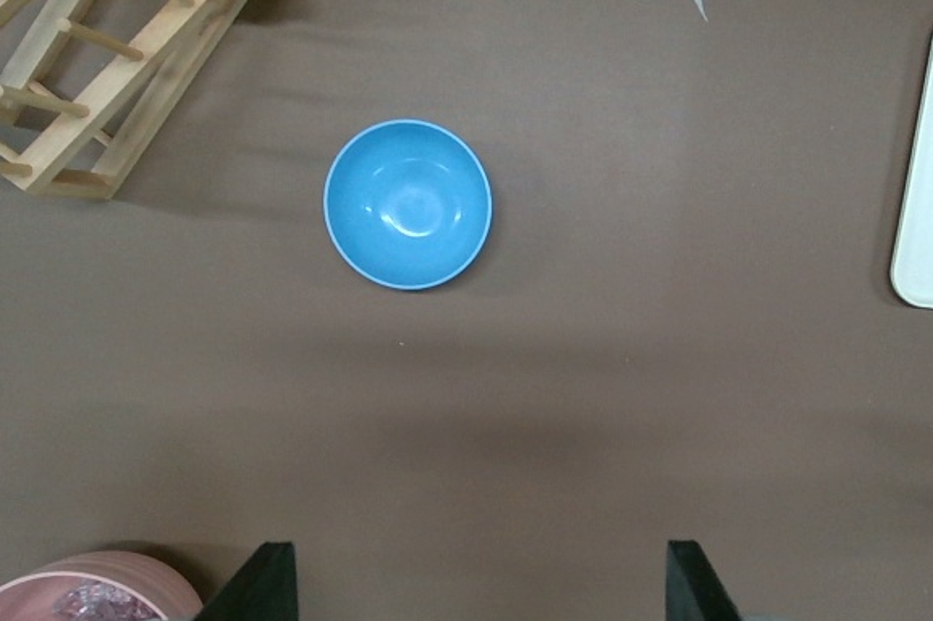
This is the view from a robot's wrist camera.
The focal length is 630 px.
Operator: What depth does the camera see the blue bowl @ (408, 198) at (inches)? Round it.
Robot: Close to 21 in.
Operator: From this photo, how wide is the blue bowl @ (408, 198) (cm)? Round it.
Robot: Around 13 cm, I'd say.
